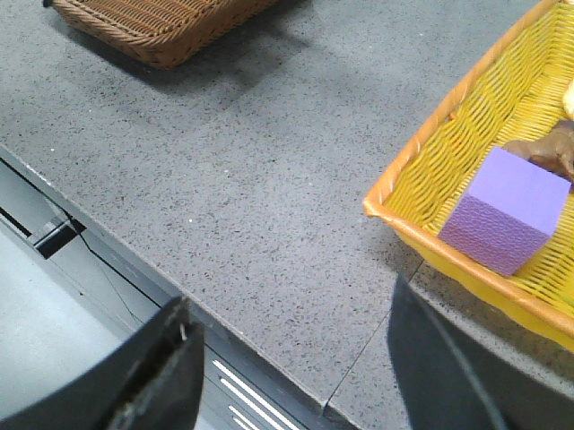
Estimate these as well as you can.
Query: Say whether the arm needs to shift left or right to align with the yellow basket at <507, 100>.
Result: Right.
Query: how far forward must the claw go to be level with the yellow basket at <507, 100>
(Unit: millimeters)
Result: 357 mm.
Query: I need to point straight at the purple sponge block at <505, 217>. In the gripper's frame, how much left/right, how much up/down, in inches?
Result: 5.7 in right; 1.7 in down.
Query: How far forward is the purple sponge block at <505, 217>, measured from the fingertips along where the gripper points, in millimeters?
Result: 182 mm.
